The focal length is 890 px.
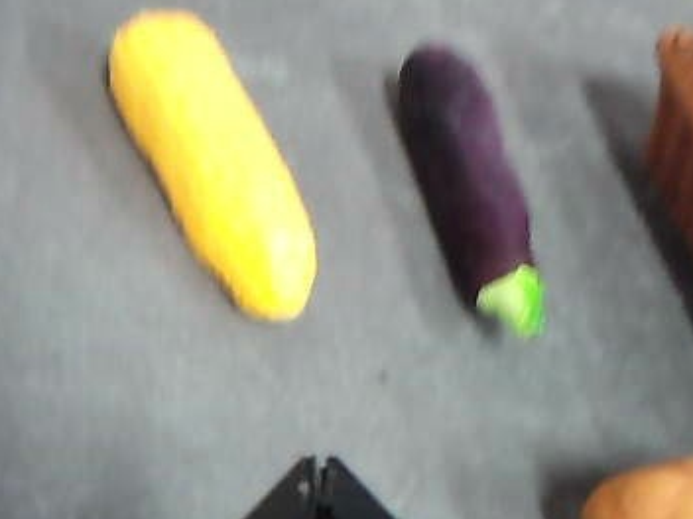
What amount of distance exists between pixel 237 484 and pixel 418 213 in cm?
17.1

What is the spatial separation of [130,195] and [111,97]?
0.052 m

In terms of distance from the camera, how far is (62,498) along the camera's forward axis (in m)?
0.243

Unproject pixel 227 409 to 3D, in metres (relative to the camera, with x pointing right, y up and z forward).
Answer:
(-0.039, -0.049, 0.288)

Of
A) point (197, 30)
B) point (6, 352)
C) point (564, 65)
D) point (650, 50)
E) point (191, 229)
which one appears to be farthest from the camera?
point (650, 50)

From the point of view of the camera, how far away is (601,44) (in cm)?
59.6

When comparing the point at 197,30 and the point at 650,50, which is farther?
the point at 650,50

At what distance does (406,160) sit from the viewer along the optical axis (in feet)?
1.382

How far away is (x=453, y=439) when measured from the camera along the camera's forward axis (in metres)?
0.325

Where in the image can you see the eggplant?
(463, 175)

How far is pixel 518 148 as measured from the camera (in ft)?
1.550

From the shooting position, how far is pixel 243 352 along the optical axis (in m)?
0.306

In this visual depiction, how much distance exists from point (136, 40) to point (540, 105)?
0.255 metres

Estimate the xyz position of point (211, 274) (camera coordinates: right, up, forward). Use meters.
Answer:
(-0.049, -0.005, 0.322)

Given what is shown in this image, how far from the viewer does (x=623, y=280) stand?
439 mm

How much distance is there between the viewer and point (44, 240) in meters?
0.297

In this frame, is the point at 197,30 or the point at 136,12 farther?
the point at 136,12

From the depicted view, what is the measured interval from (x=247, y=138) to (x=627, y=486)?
0.177 meters
